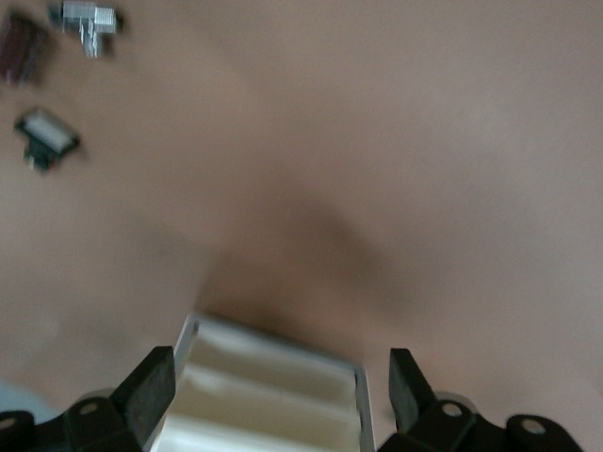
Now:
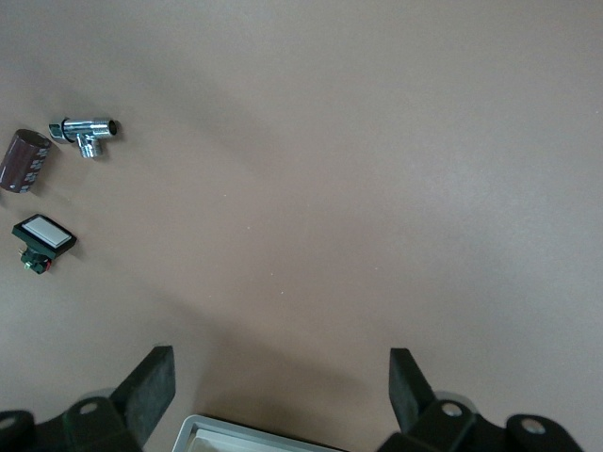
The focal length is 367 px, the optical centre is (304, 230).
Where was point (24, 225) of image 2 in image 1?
[25, 126]
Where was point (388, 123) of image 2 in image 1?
[419, 50]
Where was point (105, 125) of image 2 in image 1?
[111, 19]
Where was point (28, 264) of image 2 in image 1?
[31, 166]
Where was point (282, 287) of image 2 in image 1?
[288, 208]
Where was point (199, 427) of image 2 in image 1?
[200, 324]
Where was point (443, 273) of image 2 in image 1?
[444, 209]
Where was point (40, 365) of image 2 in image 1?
[48, 261]
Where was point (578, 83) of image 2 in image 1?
out of view
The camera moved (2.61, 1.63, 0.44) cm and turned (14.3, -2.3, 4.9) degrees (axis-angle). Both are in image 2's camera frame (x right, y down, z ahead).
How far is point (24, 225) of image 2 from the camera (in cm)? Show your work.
Match in image 1: (25, 126)
Lens distortion: small
Corrected for the turn = (25, 126) rotated by (-14.3, 2.3, -4.9) degrees = (52, 244)
Parallax in x = 52 - 24 = 28 px
Pixels from centre = 52 - 304 = -252 px
Depth = (focal length * move right - pixels from centre * move ahead) / parallax = (367 * 2.61 - (-252) * 0.44) / 28 = (957.87 - (-110.88)) / 28 = 1068.75 / 28 = 38.2 cm
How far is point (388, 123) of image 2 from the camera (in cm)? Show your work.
Match in image 1: (419, 50)
Lens distortion: small
Corrected for the turn = (419, 50) rotated by (-14.3, 2.3, -4.9) degrees = (414, 143)
Parallax in x = 414 - 388 = 26 px
Pixels from centre = 414 - 304 = 110 px
Depth = (focal length * move right - pixels from centre * move ahead) / parallax = (367 * 2.61 - 110 * 0.44) / 26 = (957.87 - 48.4) / 26 = 909.47 / 26 = 35.0 cm
